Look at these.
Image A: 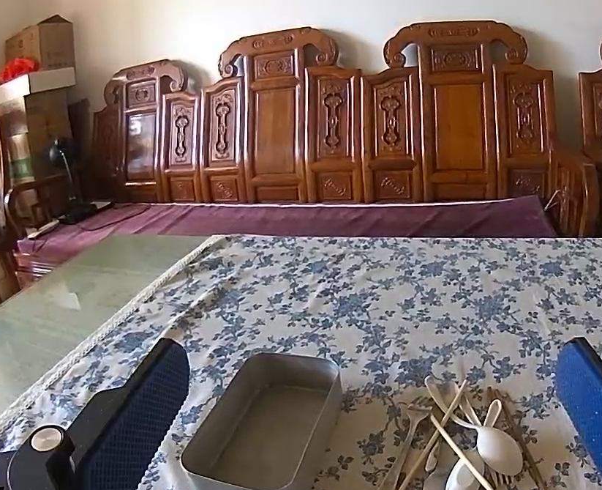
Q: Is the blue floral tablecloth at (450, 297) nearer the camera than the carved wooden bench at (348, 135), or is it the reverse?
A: The blue floral tablecloth
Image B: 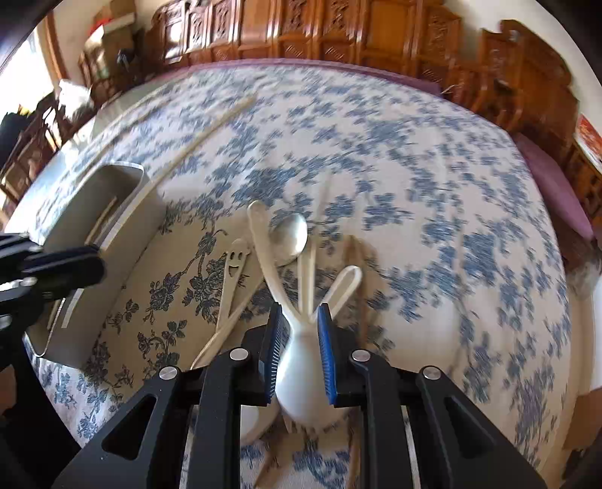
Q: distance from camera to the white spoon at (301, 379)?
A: 0.4 feet
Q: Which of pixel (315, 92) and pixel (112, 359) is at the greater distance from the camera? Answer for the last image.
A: Pixel (315, 92)
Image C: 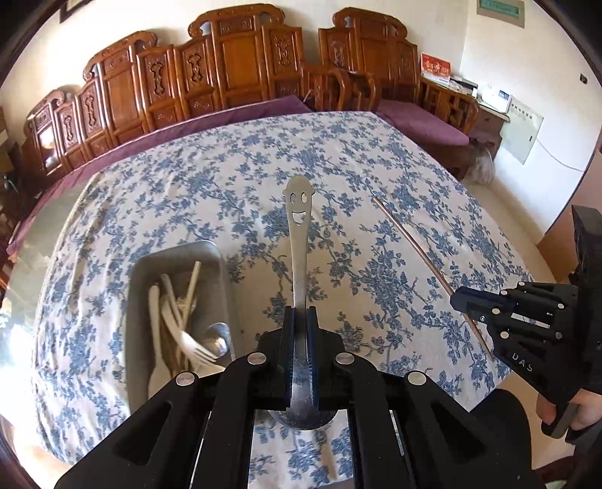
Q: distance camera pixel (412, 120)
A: 2.9 feet
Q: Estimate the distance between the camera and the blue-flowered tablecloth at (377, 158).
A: 1.5 feet
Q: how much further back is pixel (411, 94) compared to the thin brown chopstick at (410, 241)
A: 2.7 feet
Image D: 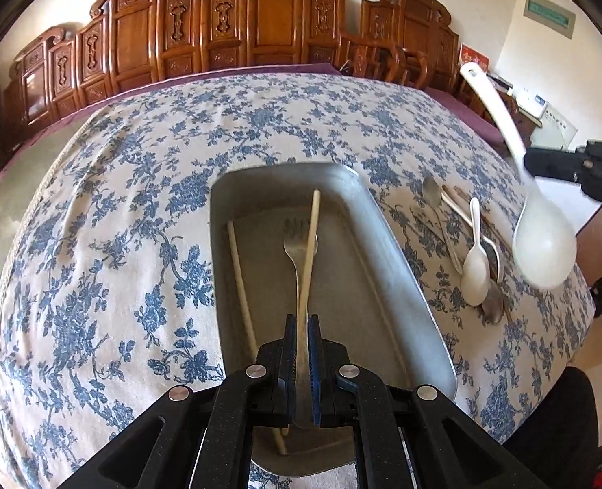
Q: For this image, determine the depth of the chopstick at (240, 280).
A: 0.6 feet
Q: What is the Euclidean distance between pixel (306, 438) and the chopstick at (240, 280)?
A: 0.4 feet
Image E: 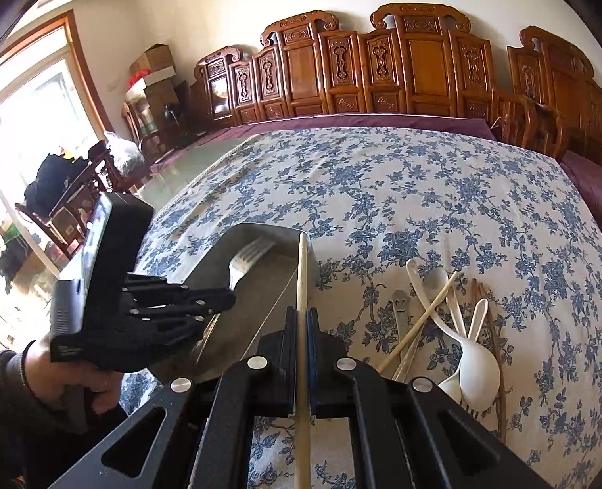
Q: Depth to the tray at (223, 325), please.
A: 0.9 feet
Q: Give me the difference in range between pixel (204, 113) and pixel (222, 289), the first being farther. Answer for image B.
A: 0.5 feet
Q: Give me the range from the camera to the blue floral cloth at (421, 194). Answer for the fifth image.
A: 1.1 feet
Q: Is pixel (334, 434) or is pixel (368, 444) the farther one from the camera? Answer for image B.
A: Pixel (334, 434)
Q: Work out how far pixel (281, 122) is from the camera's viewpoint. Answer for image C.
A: 1.9 feet
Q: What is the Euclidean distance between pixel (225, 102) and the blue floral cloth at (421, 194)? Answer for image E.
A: 5.6 feet
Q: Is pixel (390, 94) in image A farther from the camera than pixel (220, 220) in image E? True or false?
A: True
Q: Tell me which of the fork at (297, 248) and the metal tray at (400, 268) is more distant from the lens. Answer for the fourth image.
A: The fork
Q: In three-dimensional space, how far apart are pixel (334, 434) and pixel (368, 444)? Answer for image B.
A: 0.3 feet
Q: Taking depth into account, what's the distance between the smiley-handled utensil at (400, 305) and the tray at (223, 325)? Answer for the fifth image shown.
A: 0.6 feet
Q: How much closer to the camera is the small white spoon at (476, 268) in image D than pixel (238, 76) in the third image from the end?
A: 2.4 feet
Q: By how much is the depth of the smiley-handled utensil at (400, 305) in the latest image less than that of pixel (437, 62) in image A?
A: 4.0 feet
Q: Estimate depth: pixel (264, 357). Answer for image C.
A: 0.3 feet
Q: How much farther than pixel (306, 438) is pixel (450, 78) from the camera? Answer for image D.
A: 3.3 feet
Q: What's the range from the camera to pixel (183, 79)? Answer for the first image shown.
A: 6.1 feet
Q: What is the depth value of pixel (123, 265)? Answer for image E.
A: 0.4 feet
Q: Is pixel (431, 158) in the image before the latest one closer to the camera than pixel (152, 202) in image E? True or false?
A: True
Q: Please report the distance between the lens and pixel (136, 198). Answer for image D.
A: 0.8 feet
